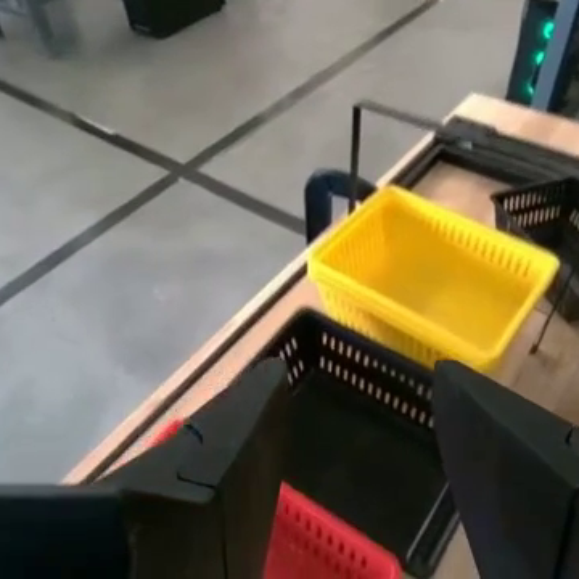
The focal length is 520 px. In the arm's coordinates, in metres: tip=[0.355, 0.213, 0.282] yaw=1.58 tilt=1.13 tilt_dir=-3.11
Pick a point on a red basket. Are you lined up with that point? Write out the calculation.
Red basket: pixel (320, 549)
Going straight down, the gripper lands: below the picture
Gap right in the picture ≈ -0.022 m
Gap up in the picture ≈ 0.046 m
Picture right, in the arm's axes = (cos(yaw), sin(yaw)) = (cos(1.58), sin(1.58)) = (-0.009, 1.000)
Picture up, in the arm's axes = (-sin(yaw), cos(yaw)) = (-1.000, -0.009)
Move = gap right * picture right + gap up * picture up = -0.022 * (-0.009, 1.000) + 0.046 * (-1.000, -0.009) = (-0.046, -0.022) m
New position = tip + move = (0.355, 0.213) + (-0.046, -0.022) = (0.309, 0.191) m
Length of the move = sqrt((-0.046)^2 + (-0.022)^2) = 0.051 m
Lined up (within 0.02 m)? 0.051 >= 0.02, so no
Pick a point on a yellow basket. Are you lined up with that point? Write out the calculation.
Yellow basket: pixel (427, 279)
Going straight down, the gripper lands: below the picture
Gap right in the picture ≈ 0.072 m
Gap up in the picture ≈ 0.274 m
Picture right, in the arm's axes = (cos(yaw), sin(yaw)) = (cos(1.58), sin(1.58)) = (-0.009, 1.000)
Picture up, in the arm's axes = (-sin(yaw), cos(yaw)) = (-1.000, -0.009)
Move = gap right * picture right + gap up * picture up = 0.072 * (-0.009, 1.000) + 0.274 * (-1.000, -0.009) = (-0.275, 0.070) m
New position = tip + move = (0.355, 0.213) + (-0.275, 0.070) = (0.080, 0.283) m
Length of the move = sqrt((-0.275)^2 + 0.070^2) = 0.284 m
Lined up (within 0.02 m)? 0.284 >= 0.02, so no
